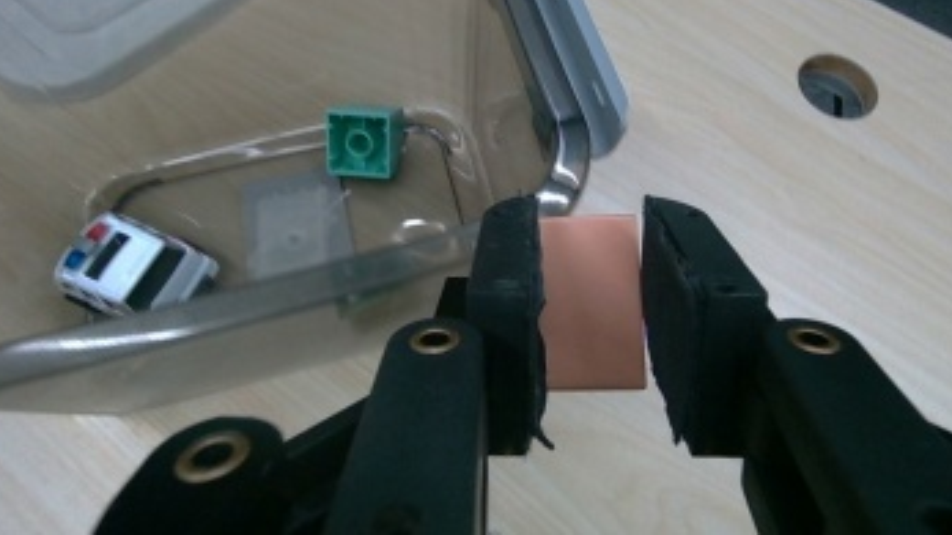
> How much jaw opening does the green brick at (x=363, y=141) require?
1.4 in
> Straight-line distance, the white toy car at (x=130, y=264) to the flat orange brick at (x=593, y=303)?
8.8 in
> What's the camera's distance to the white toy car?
9.5 in
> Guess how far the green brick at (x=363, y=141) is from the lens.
11.9 in
